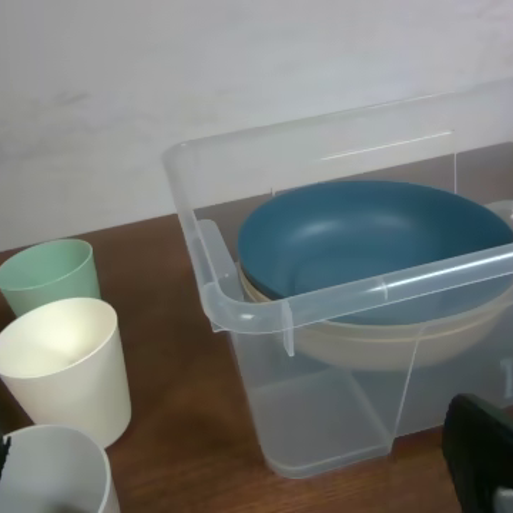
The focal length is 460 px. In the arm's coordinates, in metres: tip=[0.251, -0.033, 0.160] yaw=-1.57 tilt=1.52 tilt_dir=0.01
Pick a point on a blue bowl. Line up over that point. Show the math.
Blue bowl: pixel (376, 248)
Going straight down, the gripper lands: below the picture
Offset right in the picture ≈ 0.114 m
Offset up in the picture ≈ 0.301 m
Picture right, in the arm's axes = (cos(yaw), sin(yaw)) = (cos(-1.57), sin(-1.57)) = (0.001, -1.000)
Picture up, in the arm's axes = (-sin(yaw), cos(yaw)) = (1.000, 0.001)
Move = offset right × picture right + offset up × picture up = 0.114 × (0.001, -1.000) + 0.301 × (1.000, 0.001) = (0.301, -0.114) m
Goal = tip + move = (0.251, -0.033) + (0.301, -0.114) = (0.552, -0.147) m
Distance to move = √(0.301² + (-0.114)²) = 0.322 m
Lined up before moving (within 0.02 m)? 0.322 ≥ 0.02, so no
